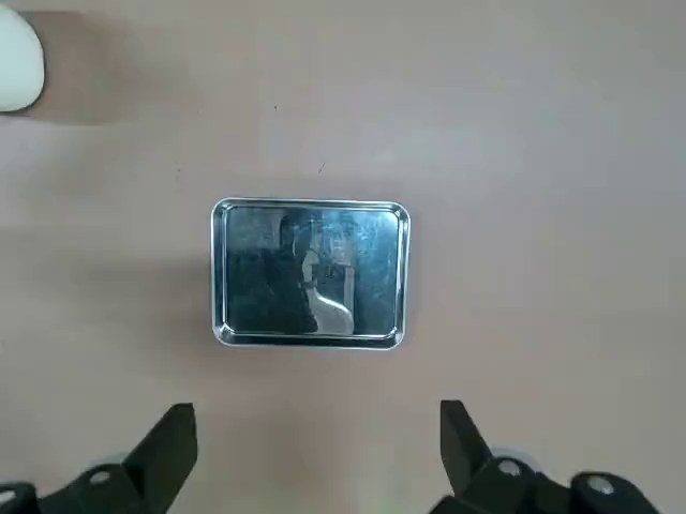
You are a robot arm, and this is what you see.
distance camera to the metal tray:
575 mm
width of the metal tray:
270 mm
